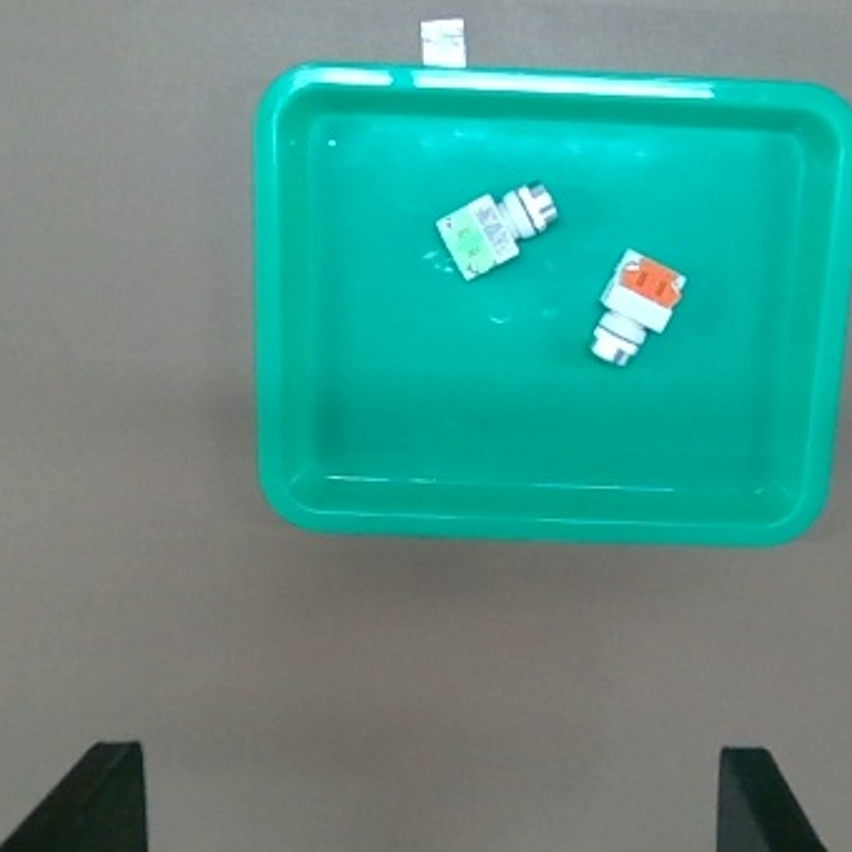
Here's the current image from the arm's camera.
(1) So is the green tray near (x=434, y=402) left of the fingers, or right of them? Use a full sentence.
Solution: Measured against the claw, the green tray near (x=434, y=402) lies left.
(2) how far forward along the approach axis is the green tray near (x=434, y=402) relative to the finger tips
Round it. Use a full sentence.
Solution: The approach-axis offset between the TCP and the green tray near (x=434, y=402) is 0.42 metres.
